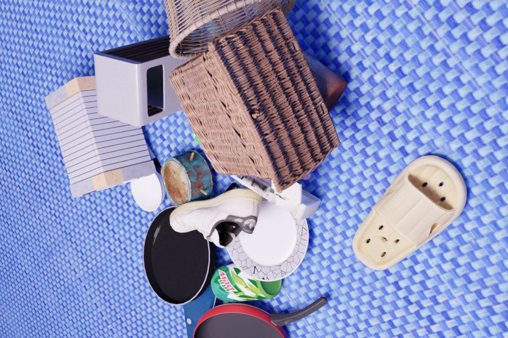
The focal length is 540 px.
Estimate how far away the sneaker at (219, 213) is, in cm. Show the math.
Opposite edges: (169, 225), (262, 197)
True size across the view: about 19.6 cm
Size in the image = sqrt((262 - 169)^2 + (225 - 197)^2) = 97 px
Distance = focal length * true size / size in the image = 540 * 19.6 / 97 = 109.1 cm
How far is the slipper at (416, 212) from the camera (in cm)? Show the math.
Opposite edges: (361, 262), (456, 168)
True size across the view: about 22.5 cm
Size in the image = sqrt((456 - 361)^2 + (262 - 168)^2) = 134 px
Distance = focal length * true size / size in the image = 540 * 22.5 / 134 = 90.7 cm
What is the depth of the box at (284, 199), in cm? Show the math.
Opposite edges: (237, 175), (307, 218)
True size across the view: about 15.2 cm
Size in the image = sqrt((307 - 237)^2 + (218 - 175)^2) = 82 px
Distance = focal length * true size / size in the image = 540 * 15.2 / 82 = 100.1 cm
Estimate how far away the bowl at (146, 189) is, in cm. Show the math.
Opposite edges: (142, 177), (154, 211)
True size across the view: about 8.8 cm
Size in the image = sqrt((154 - 142)^2 + (211 - 177)^2) = 36 px
Distance = focal length * true size / size in the image = 540 * 8.8 / 36 = 132.0 cm
